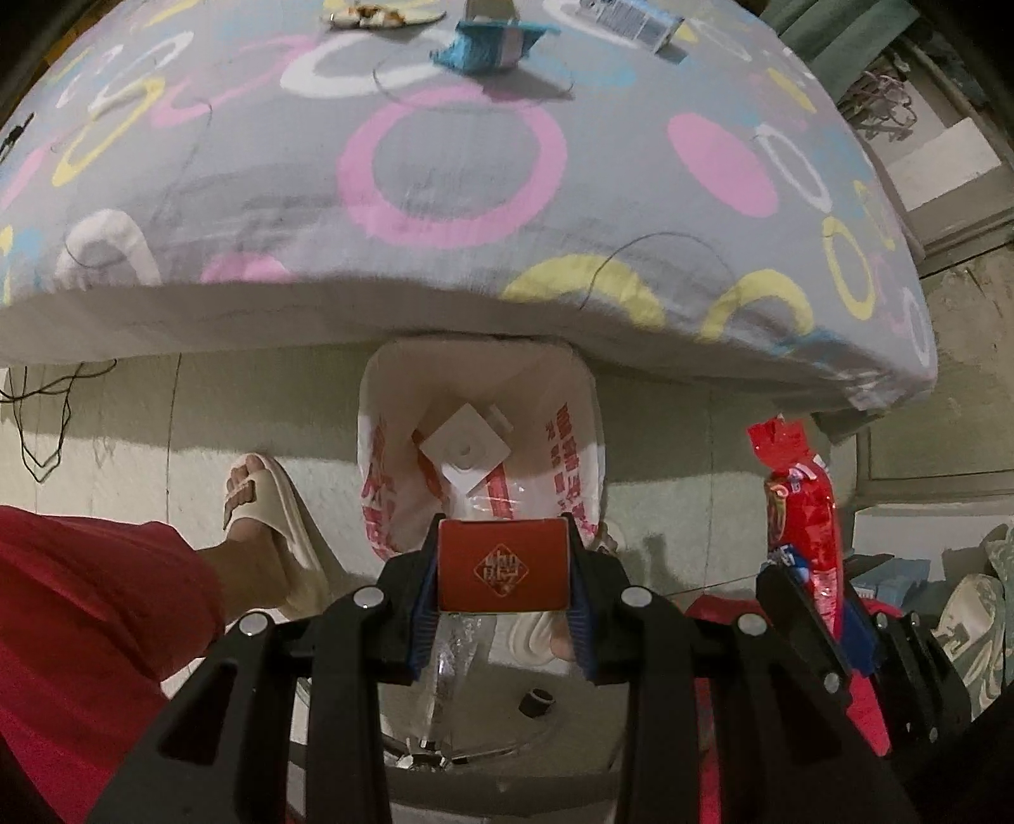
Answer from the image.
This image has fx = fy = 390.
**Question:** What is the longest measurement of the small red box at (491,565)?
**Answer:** 33 mm

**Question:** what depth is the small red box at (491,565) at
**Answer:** 92 mm

